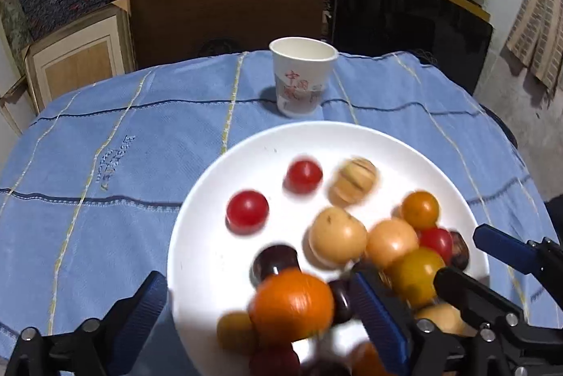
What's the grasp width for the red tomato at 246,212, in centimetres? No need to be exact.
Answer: 3
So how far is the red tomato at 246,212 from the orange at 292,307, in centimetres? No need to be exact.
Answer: 8
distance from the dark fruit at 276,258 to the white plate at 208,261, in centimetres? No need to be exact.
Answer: 5
